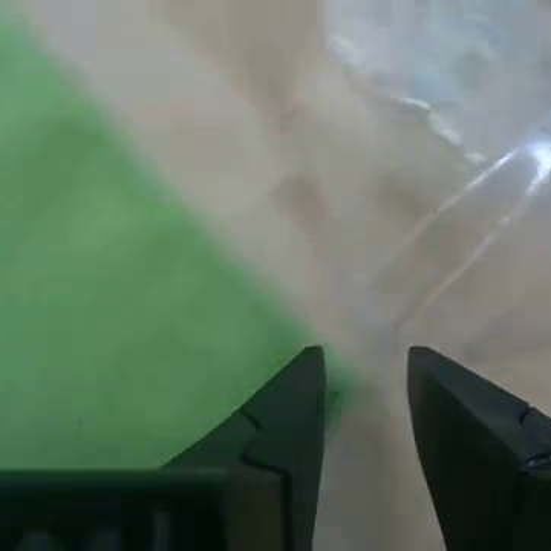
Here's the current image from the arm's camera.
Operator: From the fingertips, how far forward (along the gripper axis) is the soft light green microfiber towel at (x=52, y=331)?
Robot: 8 millimeters
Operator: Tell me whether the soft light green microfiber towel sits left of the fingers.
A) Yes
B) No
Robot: A
